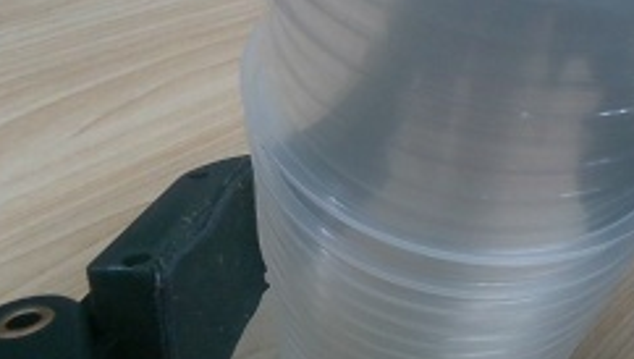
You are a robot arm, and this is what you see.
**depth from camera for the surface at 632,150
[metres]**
0.059 metres.

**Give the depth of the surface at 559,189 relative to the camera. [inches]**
2.3 inches.

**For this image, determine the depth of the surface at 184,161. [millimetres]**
215 millimetres.

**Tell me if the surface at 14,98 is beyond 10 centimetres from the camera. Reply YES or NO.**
YES.

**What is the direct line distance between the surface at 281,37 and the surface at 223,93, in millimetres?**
183 millimetres.

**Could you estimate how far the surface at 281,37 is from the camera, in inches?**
2.4 inches.

